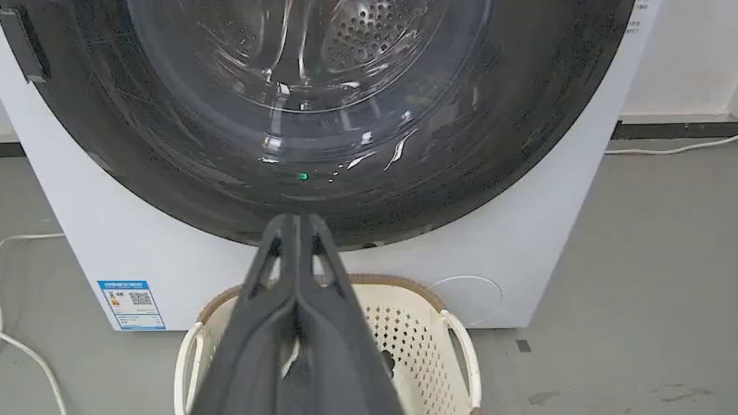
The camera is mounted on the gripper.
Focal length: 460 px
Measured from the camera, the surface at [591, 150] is 48.6 cm away.
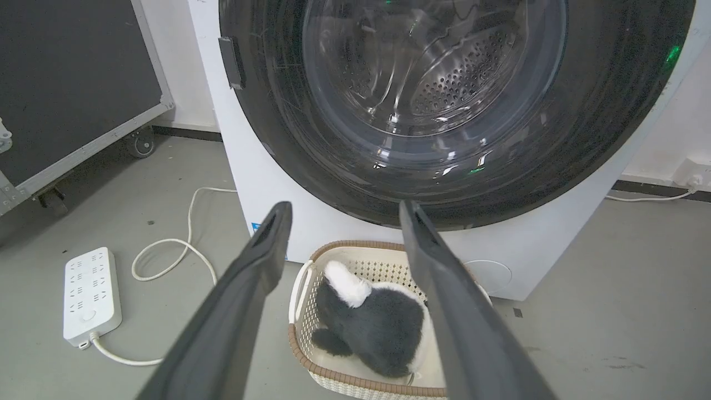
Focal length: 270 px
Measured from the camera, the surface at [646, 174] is 86.5 cm away.
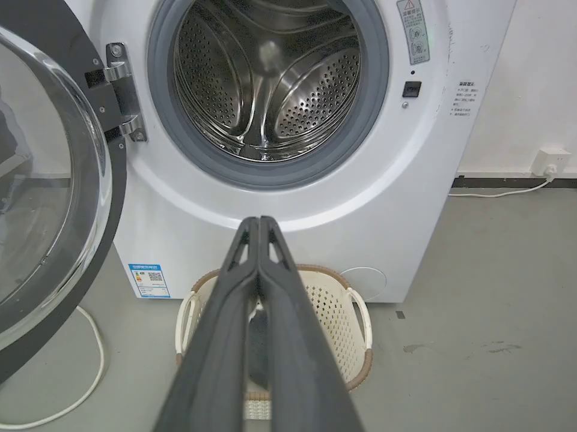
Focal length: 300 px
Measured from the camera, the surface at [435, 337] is 64.4 cm away.
